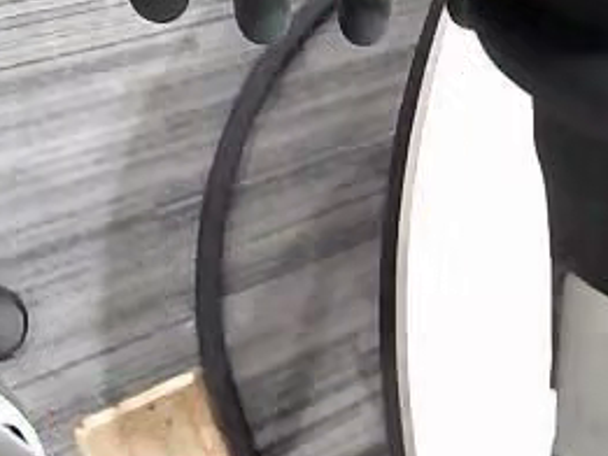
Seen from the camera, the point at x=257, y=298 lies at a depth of 72.7 cm.
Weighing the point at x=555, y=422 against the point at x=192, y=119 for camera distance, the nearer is the point at x=555, y=422.
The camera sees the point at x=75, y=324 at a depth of 64.2 cm.
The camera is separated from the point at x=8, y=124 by 61.4 cm.
